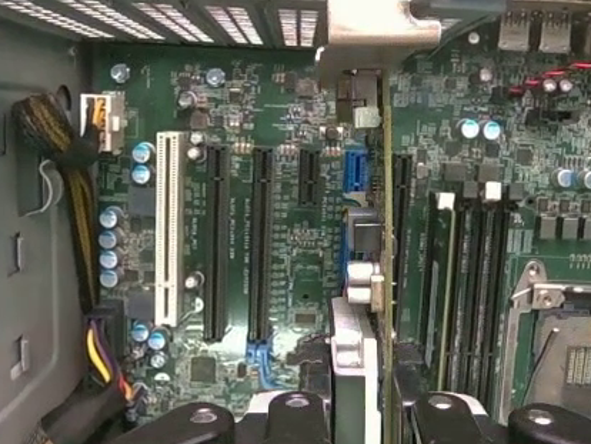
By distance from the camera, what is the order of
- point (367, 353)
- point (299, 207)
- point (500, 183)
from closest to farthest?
point (367, 353) < point (500, 183) < point (299, 207)

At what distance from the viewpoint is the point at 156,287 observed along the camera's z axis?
25.1 cm

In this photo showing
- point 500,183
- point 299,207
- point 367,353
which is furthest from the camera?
point 299,207

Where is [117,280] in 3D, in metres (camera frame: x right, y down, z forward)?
(-0.079, 0.026, 0.257)

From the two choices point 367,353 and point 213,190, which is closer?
point 367,353

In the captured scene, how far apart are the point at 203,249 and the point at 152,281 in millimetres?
29

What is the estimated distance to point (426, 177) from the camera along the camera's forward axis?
25.5cm

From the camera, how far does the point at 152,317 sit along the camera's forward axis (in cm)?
26.3

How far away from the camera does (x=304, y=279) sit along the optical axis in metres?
0.26

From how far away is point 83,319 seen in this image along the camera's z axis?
26.7 centimetres

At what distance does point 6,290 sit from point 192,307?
0.09 metres

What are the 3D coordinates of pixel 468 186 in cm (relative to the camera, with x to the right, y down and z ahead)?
(7.5, -1.5, 23.8)

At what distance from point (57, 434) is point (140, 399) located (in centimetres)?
6.9

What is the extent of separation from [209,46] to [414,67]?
0.09 meters

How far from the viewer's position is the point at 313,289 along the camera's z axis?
0.27 metres

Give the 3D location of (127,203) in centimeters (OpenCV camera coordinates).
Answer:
(-7.5, -0.9, 25.5)

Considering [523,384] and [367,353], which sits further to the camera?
[523,384]

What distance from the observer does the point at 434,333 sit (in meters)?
0.26

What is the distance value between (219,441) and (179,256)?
0.16 metres

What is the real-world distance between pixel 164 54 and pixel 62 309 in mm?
118

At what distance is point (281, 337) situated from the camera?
0.27 m

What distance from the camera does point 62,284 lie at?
0.24 metres

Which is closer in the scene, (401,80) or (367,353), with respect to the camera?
(367,353)
